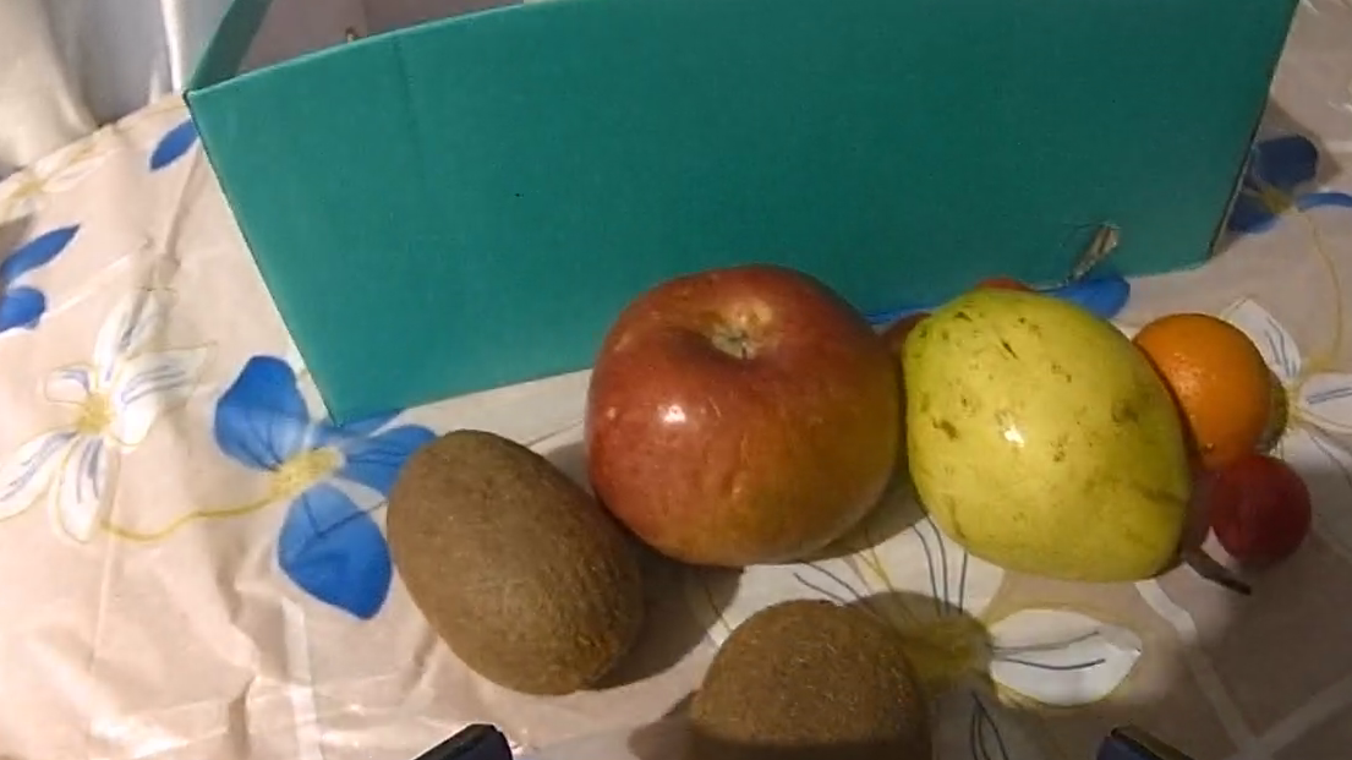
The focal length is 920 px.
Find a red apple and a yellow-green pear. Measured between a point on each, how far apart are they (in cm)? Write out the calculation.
Red apple: at (744, 415), depth ~ 17.1 cm
Yellow-green pear: at (1044, 437), depth ~ 17.1 cm
Offset across the image ~ 5.7 cm
Depth offset = 17.1 - 17.1 = 0.0 cm
Total distance = sqrt(offset across the image**2 + depth offset**2) = sqrt(5.7**2 + 0.0**2) = 5.7 cm
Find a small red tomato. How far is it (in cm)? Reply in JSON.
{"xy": [1262, 507], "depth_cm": 20.1}
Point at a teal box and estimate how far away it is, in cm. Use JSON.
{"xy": [750, 193], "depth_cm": 21.3}
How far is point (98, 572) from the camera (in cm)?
20.5
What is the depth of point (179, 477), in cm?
22.3
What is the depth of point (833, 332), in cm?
18.2
